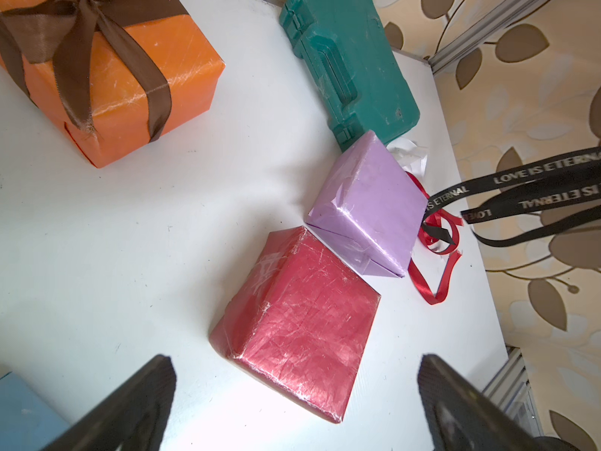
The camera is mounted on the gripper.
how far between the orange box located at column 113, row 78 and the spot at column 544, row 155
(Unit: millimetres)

About 781 millimeters.

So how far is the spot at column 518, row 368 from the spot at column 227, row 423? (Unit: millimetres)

About 708 millimeters.

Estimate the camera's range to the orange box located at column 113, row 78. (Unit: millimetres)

About 182 millimeters.

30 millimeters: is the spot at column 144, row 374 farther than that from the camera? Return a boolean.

True

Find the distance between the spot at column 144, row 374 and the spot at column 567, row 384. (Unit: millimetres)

About 877 millimeters.

